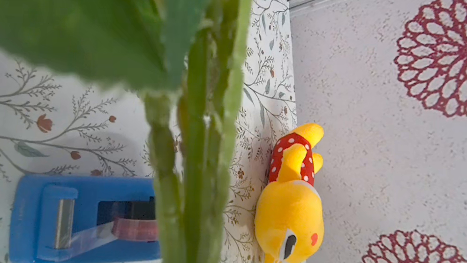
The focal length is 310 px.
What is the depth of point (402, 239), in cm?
54.4
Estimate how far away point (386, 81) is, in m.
0.579
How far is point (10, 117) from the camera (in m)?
0.195
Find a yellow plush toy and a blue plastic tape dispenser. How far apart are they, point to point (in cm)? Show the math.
Yellow plush toy: pixel (288, 209), depth ≈ 38.7 cm
Blue plastic tape dispenser: pixel (81, 221), depth ≈ 19.4 cm
Gap in the image plane ≈ 18.9 cm
Depth gap = 38.7 − 19.4 = 19.3 cm
Total distance = √(gap in the image plane² + depth gap²) = √(18.9² + 19.3²) = 27.0 cm
